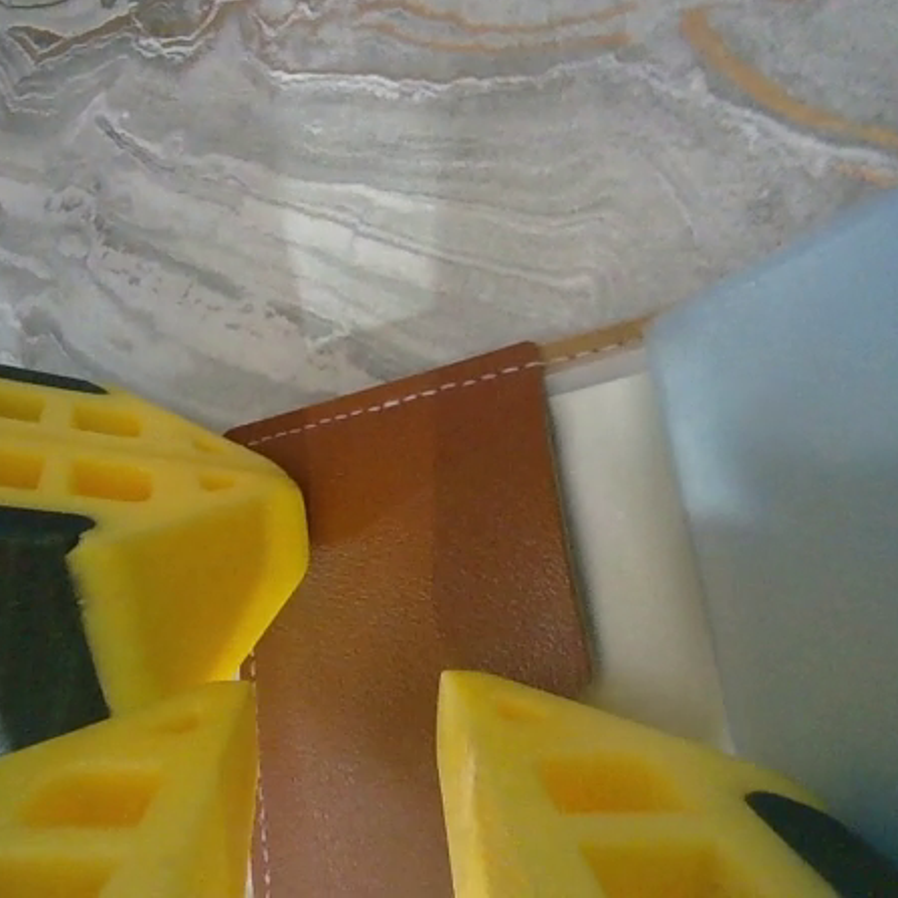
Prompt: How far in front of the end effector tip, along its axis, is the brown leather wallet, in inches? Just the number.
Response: 0.7

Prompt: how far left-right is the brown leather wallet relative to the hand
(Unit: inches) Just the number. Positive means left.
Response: -0.5

